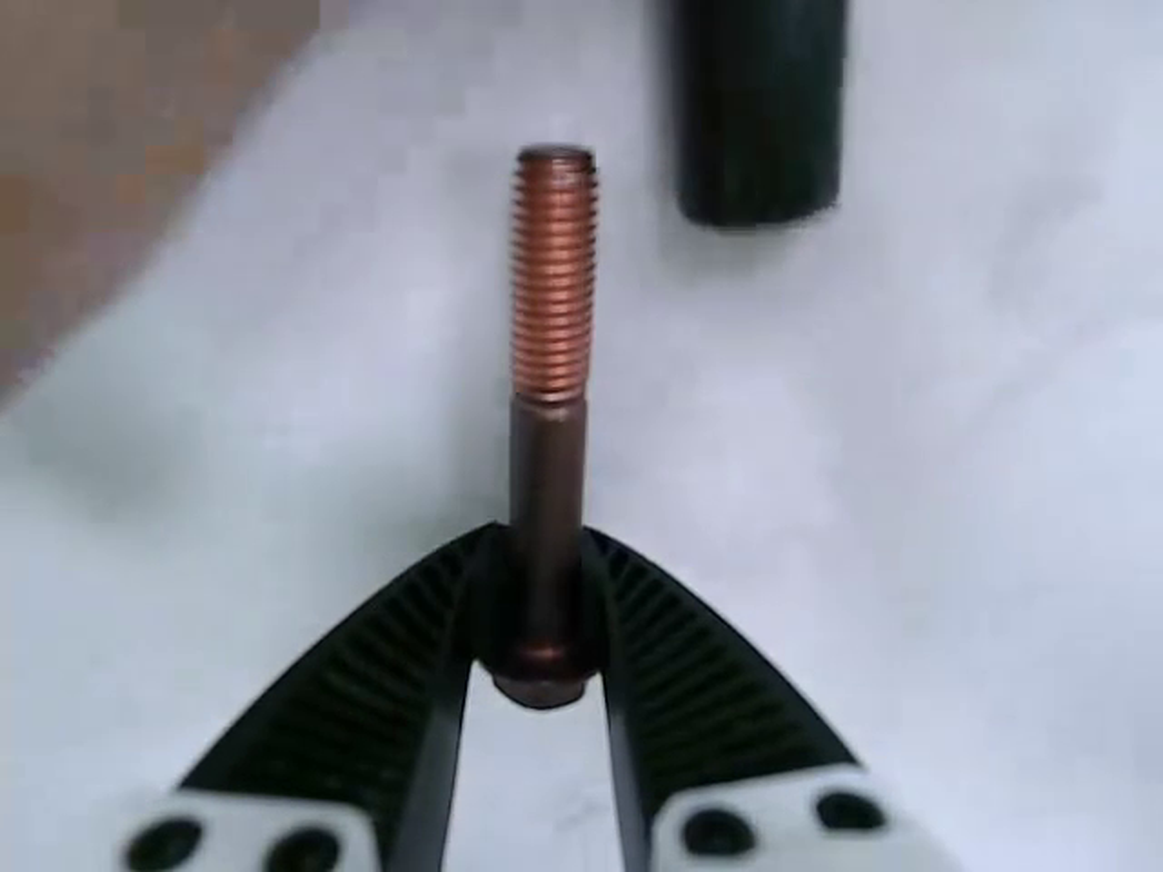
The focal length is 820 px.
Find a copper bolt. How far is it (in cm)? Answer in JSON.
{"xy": [555, 209], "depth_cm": 10.1}
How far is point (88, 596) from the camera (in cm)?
13.8
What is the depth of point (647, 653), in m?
0.104
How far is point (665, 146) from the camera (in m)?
0.111
